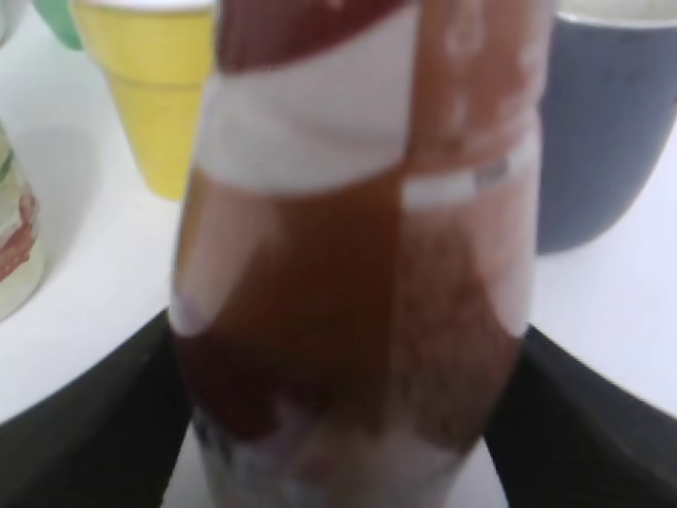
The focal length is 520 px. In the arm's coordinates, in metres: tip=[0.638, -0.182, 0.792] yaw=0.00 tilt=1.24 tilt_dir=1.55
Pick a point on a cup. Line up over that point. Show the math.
Cup: at (151, 44)
Going straight down, the gripper lands at: (328, 405)
Gap right in the image: about -0.053 m
Gap up in the image: about 0.072 m
Image right, in the arm's axes = (cos(yaw), sin(yaw)) = (cos(0.00), sin(0.00)) = (1.000, 0.000)
Image up, in the arm's axes = (-sin(yaw), cos(yaw)) = (0.000, 1.000)
Move = gap right * image right + gap up * image up = -0.053 * (1.000, 0.000) + 0.072 * (0.000, 1.000) = (-0.053, 0.072) m
Goal = tip + move = (0.638, -0.182) + (-0.053, 0.072) = (0.585, -0.110) m
Length of the move = sqrt((-0.053)^2 + 0.072^2) = 0.089 m
Lined up before moving (within 0.02 m)? 0.089 >= 0.02, so no
